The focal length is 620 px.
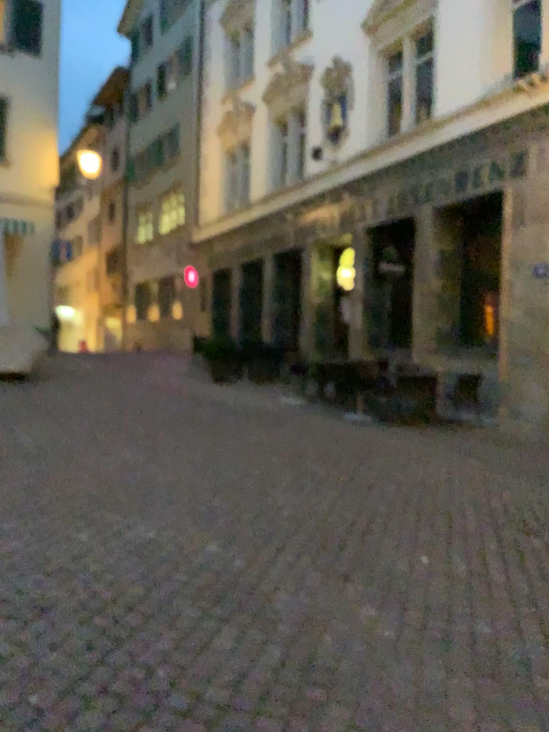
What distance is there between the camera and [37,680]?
7.15 feet

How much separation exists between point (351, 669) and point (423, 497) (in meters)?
2.66

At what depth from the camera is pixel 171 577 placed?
3100mm

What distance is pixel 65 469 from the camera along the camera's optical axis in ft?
15.6

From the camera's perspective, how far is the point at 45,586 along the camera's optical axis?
288 cm

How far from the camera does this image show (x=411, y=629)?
2789 millimetres

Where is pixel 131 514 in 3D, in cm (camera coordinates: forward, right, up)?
(393, -90, -100)

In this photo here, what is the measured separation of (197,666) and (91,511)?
1.77 m

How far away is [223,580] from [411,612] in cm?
94

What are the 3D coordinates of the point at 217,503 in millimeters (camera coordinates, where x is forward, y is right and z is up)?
(4328, -392, -1017)

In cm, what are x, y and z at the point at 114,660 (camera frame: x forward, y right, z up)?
(235, -60, -115)

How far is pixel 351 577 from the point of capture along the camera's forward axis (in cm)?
331

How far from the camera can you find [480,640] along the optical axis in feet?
8.99

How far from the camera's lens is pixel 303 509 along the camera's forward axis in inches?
173

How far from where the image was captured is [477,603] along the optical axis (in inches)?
122
